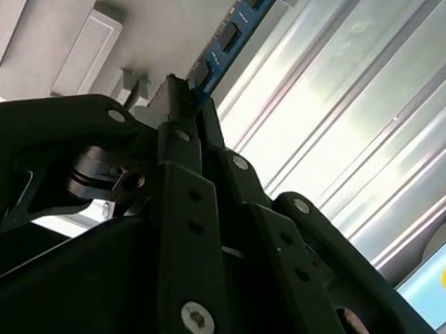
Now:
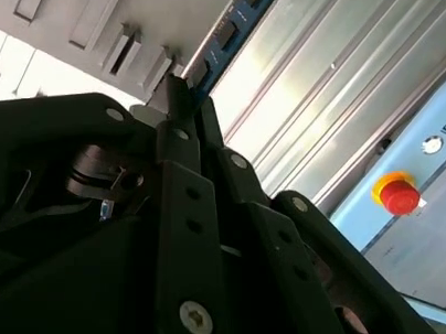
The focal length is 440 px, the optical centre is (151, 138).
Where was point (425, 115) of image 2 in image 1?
out of view
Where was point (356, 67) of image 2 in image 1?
[427, 120]
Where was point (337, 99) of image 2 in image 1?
[399, 159]
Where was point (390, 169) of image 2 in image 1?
out of view
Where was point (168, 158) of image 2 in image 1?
on the gripper
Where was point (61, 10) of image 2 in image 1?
[39, 52]
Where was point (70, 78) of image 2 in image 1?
hidden
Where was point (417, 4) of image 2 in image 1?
out of view
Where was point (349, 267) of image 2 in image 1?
on the gripper
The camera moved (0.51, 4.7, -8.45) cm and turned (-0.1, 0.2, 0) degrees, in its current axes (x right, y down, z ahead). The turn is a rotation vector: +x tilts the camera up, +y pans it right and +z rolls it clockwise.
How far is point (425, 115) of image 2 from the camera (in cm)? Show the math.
Match in image 1: out of view, so can't triangulate
Depth by eye ≈ 34.7 cm
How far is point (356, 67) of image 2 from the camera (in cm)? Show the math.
Match in image 1: (427, 120)
Lens distortion: small
With the camera's turn undone = (427, 120) rotated by (0.1, -0.2, 0) degrees = (425, 119)
Disparity in x = 425 − 356 = 69 px
Pixels from centre = 425 − 151 = 274 px
Depth = (focal length × move right − pixels from centre × move ahead) ÷ disparity = (440 × 0.51 − 274 × (-8.45)) ÷ 69 = (224.4 − (-2315.3)) ÷ 69 = 2539.7 ÷ 69 = 36.8 cm
